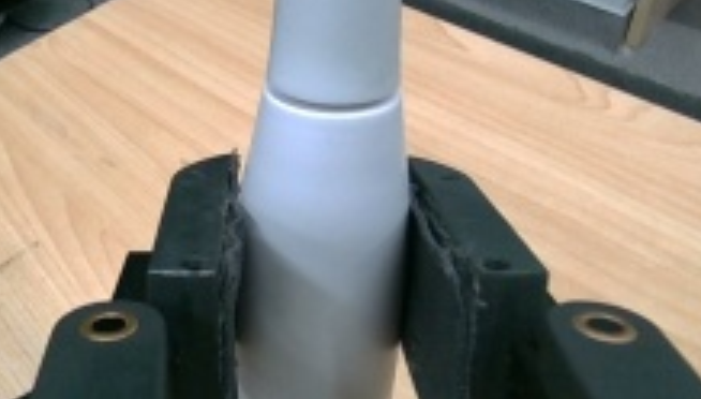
[request] farther from camera: the point at 635,307 or the point at 220,313?
A: the point at 635,307
B: the point at 220,313
[reply] A: the point at 635,307
[request] Can you estimate how far the point at 284,162 is from the point at 352,139, in inches?
[reply] 0.3 inches
[request] Next, the distance between the point at 258,275 and the point at 660,98.
A: 51.3 inches
B: 93.2 inches
[reply] A: 51.3 inches
[request] What's farther from the viewpoint: the point at 284,162 or the point at 660,98?
A: the point at 284,162
B: the point at 660,98
[reply] B: the point at 660,98
